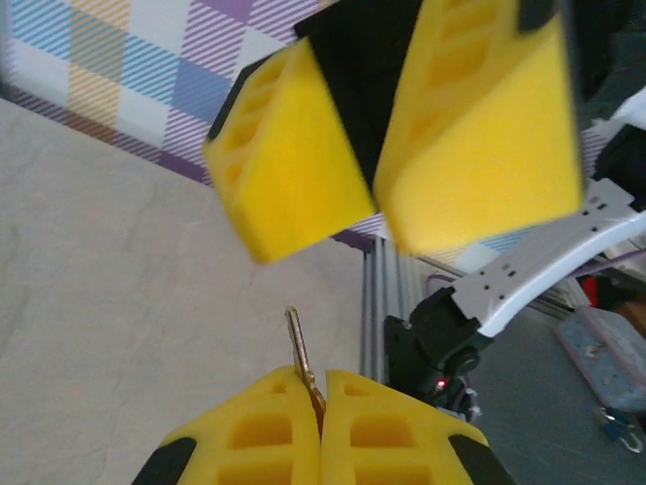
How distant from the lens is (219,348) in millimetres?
462

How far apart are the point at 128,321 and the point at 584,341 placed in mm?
765

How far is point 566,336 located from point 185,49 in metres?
0.86

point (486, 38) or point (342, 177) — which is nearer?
point (486, 38)

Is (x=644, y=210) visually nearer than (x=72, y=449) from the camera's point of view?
No

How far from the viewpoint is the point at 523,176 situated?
64 mm

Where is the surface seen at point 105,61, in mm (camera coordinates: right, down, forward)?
(-353, -304, 654)

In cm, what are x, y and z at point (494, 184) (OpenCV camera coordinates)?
(2.8, -0.9, 6.3)

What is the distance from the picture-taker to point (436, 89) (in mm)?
66

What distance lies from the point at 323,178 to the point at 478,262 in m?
0.77

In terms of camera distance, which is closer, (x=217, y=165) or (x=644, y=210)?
(x=217, y=165)

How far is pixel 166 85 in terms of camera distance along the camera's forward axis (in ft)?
2.19

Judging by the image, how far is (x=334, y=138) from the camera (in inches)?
4.51

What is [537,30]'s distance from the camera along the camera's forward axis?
6.0 centimetres

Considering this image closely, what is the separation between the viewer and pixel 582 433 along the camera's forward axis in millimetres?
602

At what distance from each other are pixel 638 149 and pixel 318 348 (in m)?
0.41

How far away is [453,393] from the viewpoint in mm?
552
